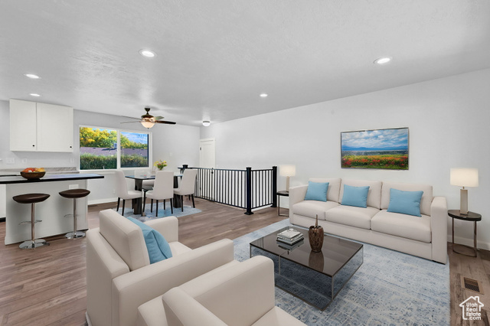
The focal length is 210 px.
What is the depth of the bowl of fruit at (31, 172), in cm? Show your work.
Opposite edges: (20, 173), (45, 173)
Real size ≈ 37.9 cm
Size in pixels = 45 − 20 = 25 px
Distance = focal length × real size / size in pixels = 210 × 37.9 / 25 = 318.4 cm
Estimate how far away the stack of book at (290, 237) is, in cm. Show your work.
Opposite edges: (279, 232), (302, 240)
Real size ≈ 28.7 cm
Size in pixels = √((302 − 279)² + (240 − 232)²) = 24 px
Distance = focal length × real size / size in pixels = 210 × 28.7 / 24 = 251.1 cm
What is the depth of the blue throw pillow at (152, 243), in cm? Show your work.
Opposite edges: (131, 217), (155, 263)
Real size ≈ 35.0 cm
Size in pixels = √((155 − 131)² + (263 − 217)²) = 52 px
Distance = focal length × real size / size in pixels = 210 × 35.0 / 52 = 141.3 cm
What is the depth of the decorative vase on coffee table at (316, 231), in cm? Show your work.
Opposite edges: (316, 214), (316, 252)
Real size ≈ 41.0 cm
Size in pixels = 252 − 214 = 38 px
Distance = focal length × real size / size in pixels = 210 × 41.0 / 38 = 226.6 cm
